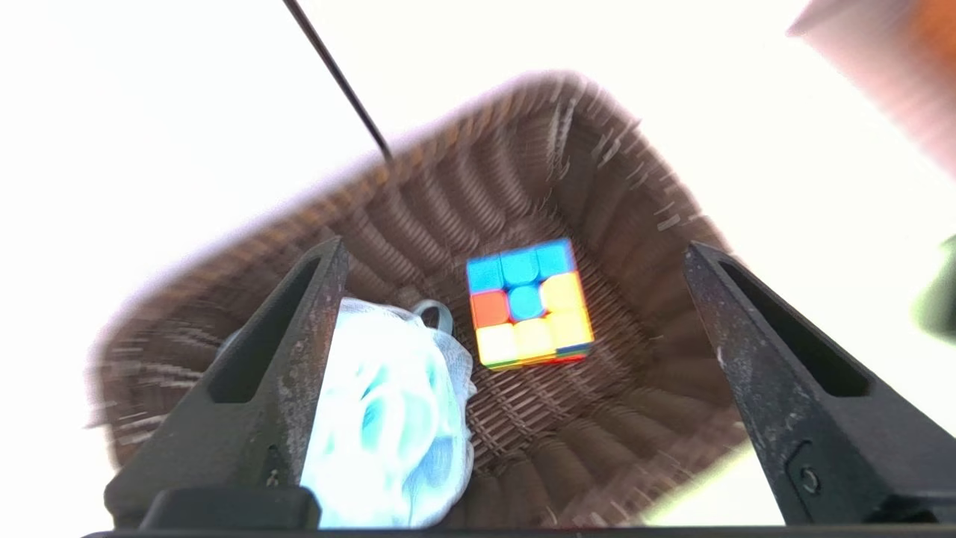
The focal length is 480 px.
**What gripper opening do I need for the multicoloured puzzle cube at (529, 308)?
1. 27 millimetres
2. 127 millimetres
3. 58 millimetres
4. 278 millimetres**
3

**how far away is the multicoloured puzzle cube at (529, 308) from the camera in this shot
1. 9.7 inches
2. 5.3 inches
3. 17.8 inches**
1

